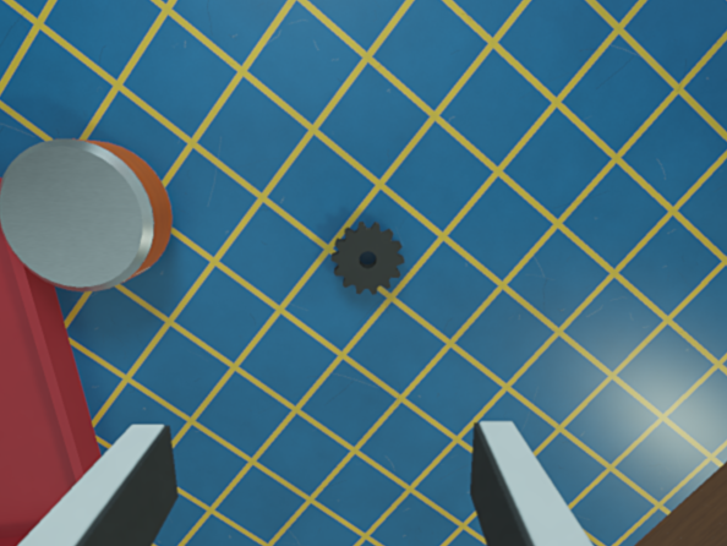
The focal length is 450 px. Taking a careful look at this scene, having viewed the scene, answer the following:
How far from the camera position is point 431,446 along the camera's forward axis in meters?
0.324

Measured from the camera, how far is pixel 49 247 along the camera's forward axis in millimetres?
251

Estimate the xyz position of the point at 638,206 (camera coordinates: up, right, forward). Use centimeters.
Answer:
(4.2, 17.4, 28.6)

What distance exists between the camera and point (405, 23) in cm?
25.9

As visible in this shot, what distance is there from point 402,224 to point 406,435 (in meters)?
0.150

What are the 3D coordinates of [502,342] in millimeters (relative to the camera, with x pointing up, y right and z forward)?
(-47, 94, 306)

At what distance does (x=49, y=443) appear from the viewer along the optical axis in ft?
1.035

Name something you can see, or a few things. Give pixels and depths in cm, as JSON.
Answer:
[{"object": "gear", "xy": [372, 271], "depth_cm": 28.1}, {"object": "can", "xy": [83, 213], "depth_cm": 24.7}]

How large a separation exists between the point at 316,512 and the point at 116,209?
250mm

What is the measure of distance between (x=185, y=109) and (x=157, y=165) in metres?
0.038

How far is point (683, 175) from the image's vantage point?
28.2cm

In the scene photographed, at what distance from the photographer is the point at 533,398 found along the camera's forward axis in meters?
0.317

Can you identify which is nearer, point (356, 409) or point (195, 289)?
point (195, 289)

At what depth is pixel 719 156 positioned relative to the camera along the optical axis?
27.9 cm

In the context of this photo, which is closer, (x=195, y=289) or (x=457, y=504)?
(x=195, y=289)

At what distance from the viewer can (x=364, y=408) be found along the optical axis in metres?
0.316

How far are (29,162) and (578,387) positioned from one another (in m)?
0.363
